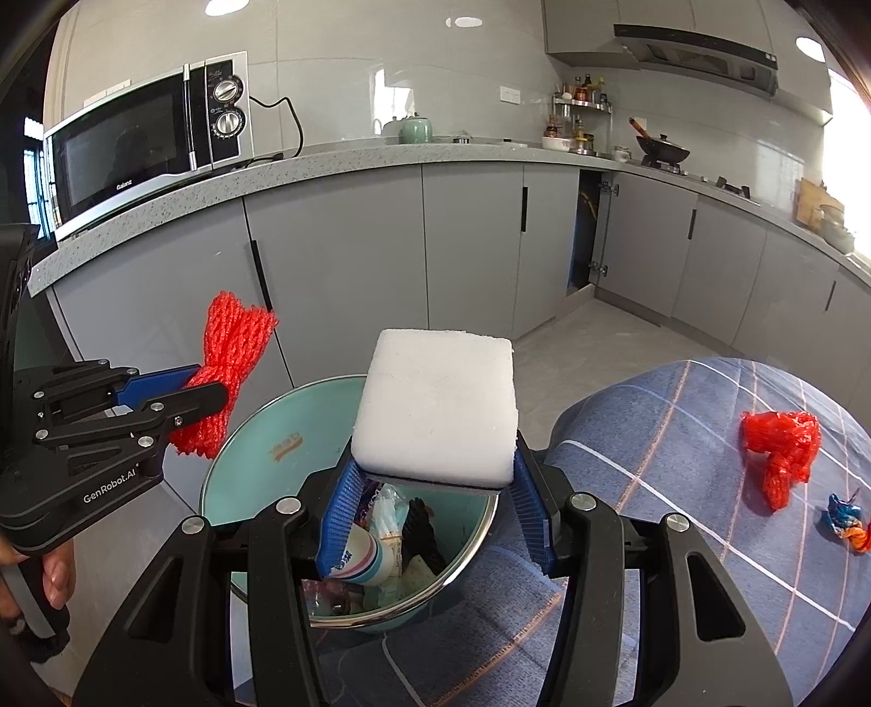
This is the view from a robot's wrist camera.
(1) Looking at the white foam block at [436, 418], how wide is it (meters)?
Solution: Approx. 0.053 meters
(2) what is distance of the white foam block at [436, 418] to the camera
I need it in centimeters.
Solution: Approx. 10.9 centimeters
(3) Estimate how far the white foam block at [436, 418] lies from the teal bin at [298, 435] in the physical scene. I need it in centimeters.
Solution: Approx. 24.4 centimeters
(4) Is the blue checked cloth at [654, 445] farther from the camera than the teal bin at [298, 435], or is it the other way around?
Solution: The teal bin
